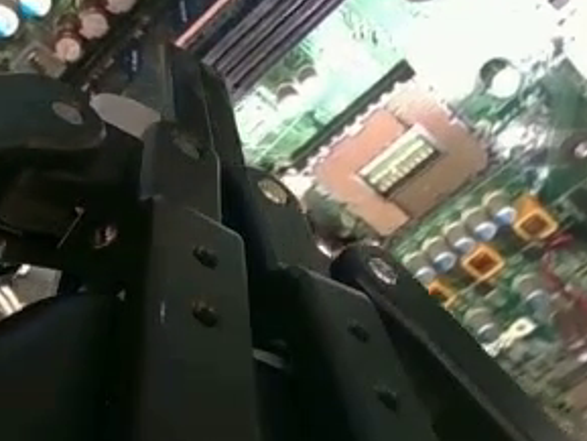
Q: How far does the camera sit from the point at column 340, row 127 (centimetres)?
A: 22.4
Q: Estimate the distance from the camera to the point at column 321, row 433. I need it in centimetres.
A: 8.3
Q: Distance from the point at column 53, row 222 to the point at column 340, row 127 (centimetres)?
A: 12.9
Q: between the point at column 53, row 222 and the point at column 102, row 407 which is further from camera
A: point at column 53, row 222
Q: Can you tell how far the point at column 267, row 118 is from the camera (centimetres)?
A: 21.8
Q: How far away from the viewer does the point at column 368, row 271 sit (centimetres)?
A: 11.9
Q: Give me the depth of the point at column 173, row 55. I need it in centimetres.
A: 14.5
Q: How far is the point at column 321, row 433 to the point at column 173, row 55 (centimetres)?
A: 8.3
